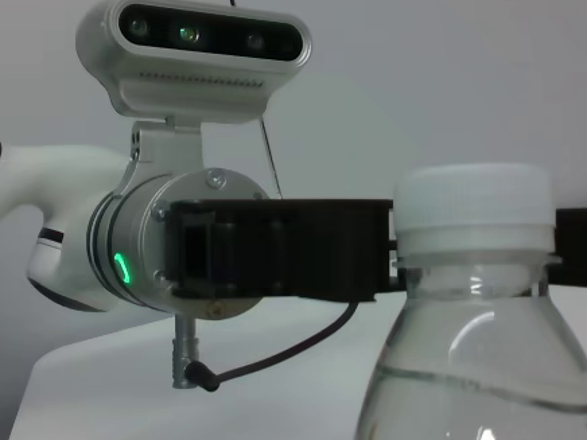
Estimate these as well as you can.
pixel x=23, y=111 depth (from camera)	69.8 cm.
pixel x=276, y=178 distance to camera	75.8 cm.
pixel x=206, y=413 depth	57.8 cm.
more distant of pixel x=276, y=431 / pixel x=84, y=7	Pixel x=84, y=7.
